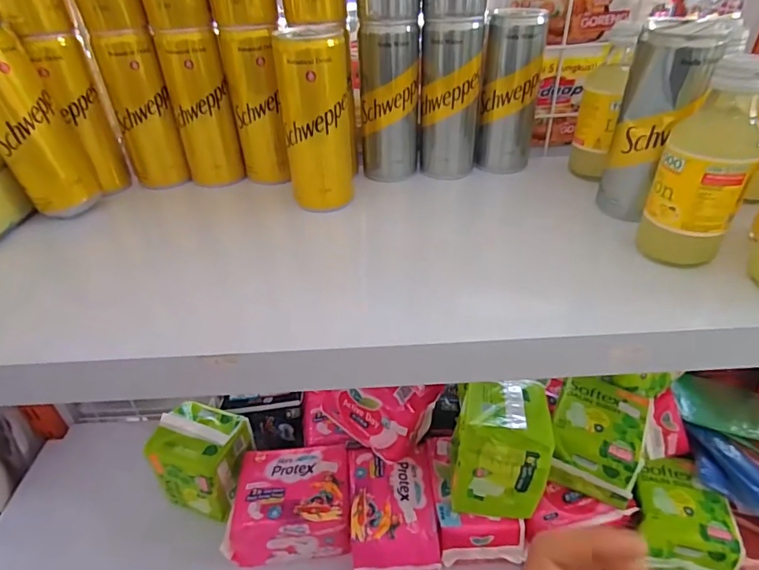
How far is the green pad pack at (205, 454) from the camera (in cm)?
58.4
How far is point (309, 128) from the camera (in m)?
0.35
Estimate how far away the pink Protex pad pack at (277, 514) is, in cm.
55.8
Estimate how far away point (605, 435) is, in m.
0.48
